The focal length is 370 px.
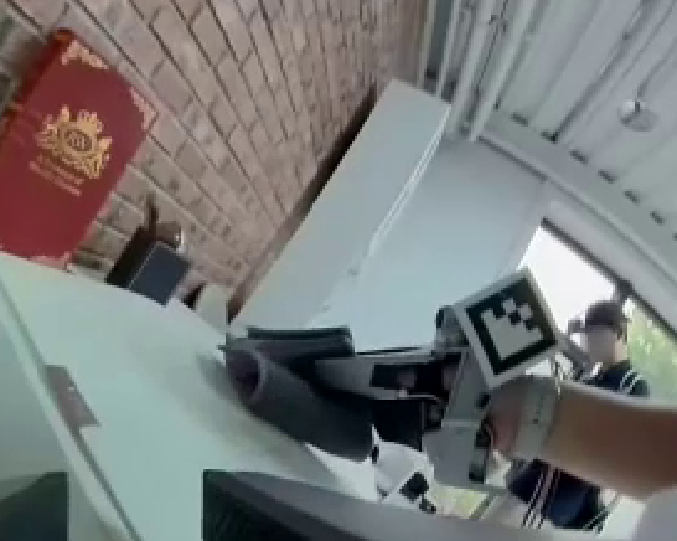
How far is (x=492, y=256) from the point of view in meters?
2.794

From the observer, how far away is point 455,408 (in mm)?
282

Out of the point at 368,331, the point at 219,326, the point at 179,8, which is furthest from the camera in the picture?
the point at 368,331

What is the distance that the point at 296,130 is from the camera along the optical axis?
1150 millimetres

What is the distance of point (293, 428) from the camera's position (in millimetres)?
311

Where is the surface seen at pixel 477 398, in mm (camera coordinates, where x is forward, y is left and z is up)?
(281, -103, -87)

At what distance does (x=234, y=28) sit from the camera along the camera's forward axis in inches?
25.11

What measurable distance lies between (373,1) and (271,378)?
132.4 cm

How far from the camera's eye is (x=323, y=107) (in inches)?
49.52

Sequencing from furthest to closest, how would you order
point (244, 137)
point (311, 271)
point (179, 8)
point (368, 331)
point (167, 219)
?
point (368, 331)
point (311, 271)
point (244, 137)
point (167, 219)
point (179, 8)

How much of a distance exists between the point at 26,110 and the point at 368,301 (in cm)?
245.0

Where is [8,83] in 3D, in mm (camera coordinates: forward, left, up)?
(289, 344, 235)

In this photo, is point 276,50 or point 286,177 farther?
point 286,177

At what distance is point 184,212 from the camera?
31.85 inches

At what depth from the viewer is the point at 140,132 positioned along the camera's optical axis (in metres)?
0.445

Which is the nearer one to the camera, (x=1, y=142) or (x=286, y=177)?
(x=1, y=142)

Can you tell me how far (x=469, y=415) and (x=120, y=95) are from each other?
1.620 feet

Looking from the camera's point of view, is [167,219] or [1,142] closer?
[1,142]

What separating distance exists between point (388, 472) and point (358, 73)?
1.443 m

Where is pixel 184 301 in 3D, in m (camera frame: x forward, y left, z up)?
(1.071, 0.452, -0.093)

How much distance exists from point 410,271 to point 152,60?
2366mm

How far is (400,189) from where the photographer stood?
1.522m

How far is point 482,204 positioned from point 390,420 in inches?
107.79
